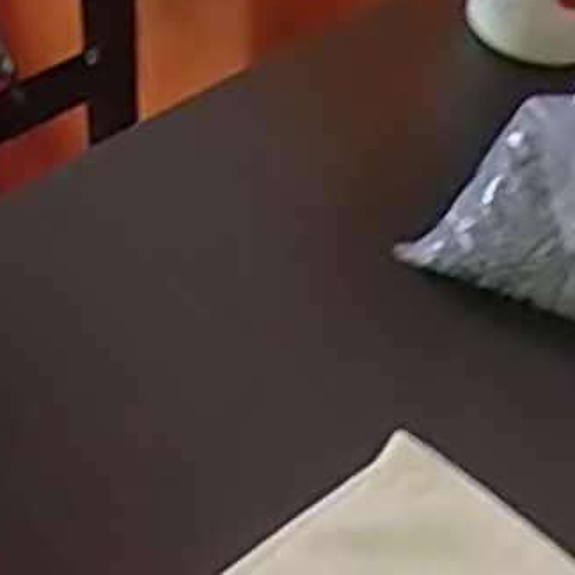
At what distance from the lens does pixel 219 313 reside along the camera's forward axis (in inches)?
21.07

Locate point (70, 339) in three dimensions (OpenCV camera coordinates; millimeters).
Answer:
(-85, 20, 484)

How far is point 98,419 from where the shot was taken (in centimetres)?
50.4

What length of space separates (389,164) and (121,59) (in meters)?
0.408

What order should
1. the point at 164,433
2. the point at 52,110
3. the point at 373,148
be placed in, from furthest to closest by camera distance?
the point at 52,110 → the point at 373,148 → the point at 164,433

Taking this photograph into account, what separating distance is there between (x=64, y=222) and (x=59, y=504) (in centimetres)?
11.9

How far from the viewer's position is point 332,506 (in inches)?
16.48

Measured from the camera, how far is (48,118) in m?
0.937

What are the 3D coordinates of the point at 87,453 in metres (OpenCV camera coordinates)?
(-0.081, 0.067, 0.506)

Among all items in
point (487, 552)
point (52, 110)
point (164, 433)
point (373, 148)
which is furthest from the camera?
point (52, 110)

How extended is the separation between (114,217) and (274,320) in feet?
0.332

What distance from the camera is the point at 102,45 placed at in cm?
93.6

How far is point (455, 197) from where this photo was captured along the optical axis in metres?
0.502

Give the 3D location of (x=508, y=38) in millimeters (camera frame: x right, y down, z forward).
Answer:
(102, -115, 581)

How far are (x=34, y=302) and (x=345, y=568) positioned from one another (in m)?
0.154

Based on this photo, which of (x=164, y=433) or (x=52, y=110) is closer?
(x=164, y=433)

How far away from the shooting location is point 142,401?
51.5 cm

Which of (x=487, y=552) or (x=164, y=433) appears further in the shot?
(x=164, y=433)

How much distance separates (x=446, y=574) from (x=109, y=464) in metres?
0.166

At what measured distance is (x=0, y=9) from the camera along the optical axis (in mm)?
1371

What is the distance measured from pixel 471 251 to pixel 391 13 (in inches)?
6.61

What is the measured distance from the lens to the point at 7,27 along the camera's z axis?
142.1 centimetres
